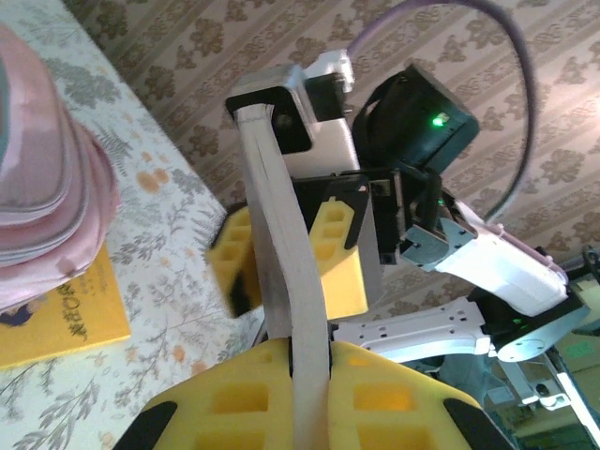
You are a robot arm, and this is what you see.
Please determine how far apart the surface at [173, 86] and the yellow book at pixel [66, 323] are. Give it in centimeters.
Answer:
~52.8cm
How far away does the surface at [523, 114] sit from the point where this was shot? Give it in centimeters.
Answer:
63.5cm.
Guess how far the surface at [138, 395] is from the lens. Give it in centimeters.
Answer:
Somewhere near 39.7cm.
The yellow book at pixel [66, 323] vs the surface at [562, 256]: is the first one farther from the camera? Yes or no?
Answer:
No.
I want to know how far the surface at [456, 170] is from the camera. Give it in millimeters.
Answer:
Roughly 694mm from the viewpoint.
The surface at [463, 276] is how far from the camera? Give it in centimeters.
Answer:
Its depth is about 37.4cm.
